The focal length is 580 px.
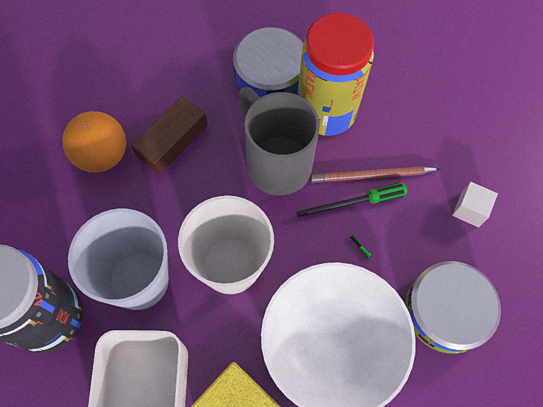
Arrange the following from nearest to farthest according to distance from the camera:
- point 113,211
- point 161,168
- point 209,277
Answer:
point 113,211, point 209,277, point 161,168

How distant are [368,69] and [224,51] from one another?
210mm

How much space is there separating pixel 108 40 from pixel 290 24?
22.0 centimetres

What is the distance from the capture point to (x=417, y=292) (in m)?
0.550

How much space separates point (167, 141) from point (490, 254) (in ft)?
1.174

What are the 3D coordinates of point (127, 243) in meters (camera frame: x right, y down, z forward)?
(-0.141, 0.039, 0.567)

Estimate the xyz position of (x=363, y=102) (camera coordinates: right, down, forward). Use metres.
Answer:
(0.106, -0.116, 0.667)

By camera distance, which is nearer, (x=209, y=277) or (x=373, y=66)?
(x=209, y=277)

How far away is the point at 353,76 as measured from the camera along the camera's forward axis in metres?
0.546

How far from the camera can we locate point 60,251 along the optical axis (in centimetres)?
59.6

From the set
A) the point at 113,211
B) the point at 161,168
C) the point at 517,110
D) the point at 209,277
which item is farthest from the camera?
the point at 517,110

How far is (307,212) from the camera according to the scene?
604 mm

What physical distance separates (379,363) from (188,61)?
0.402m

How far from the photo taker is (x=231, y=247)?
596 millimetres

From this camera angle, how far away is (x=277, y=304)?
547 mm

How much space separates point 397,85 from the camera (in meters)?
0.676

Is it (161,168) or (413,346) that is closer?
(413,346)

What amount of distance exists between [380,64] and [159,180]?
294 mm

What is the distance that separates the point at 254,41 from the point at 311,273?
0.276 meters

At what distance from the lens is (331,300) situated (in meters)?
0.574

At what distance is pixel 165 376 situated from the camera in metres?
0.548

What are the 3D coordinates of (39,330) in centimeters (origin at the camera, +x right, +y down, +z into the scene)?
(-19.5, 10.7, 48.6)

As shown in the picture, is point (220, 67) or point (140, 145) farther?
point (220, 67)
